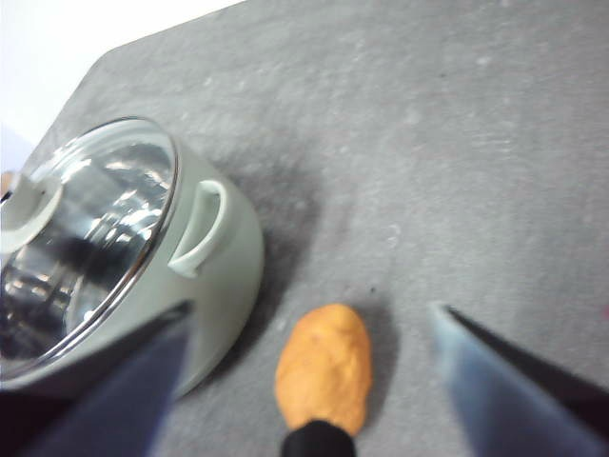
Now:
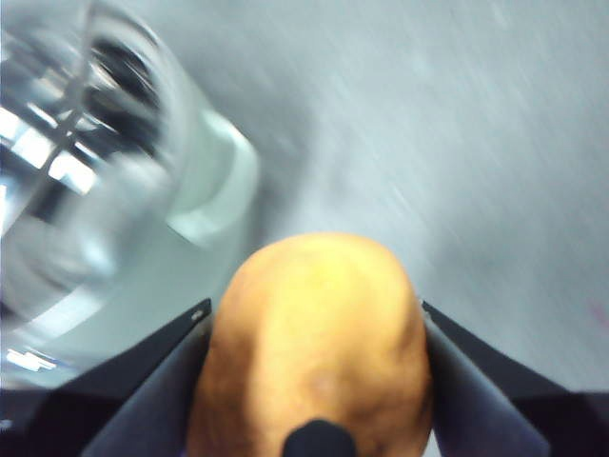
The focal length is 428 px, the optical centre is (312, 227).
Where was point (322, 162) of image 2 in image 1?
[331, 216]
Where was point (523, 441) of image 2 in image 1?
on the gripper
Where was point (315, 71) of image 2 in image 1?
[326, 145]
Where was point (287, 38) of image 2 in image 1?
[306, 125]
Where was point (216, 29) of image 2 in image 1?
[253, 131]
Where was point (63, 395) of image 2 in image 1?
on the gripper
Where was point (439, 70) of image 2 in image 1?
[430, 122]
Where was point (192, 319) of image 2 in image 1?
on the gripper
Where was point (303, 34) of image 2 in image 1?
[317, 120]
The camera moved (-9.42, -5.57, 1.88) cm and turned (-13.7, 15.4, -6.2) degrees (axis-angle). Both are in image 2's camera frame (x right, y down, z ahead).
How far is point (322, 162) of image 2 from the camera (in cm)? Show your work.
Match in image 1: (331, 216)
Lens distortion: small
Without the rotation = (331, 216) rotated by (13.7, -15.4, 6.2) degrees = (220, 105)
Shift in x = 220 - 322 = -102 px
Pixels from centre = 220 - 312 = -92 px
Depth = (focal length * move right - pixels from centre * move ahead) / shift = (428 * (-9.42) - (-92) * 1.88) / (-102) = (-4031.76 - (-172.96)) / (-102) = -3858.8 / (-102) = 37.8 cm
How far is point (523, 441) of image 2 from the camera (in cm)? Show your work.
Match in image 1: it moves with the camera, so can't triangulate
Estimated depth ~ 7.4 cm
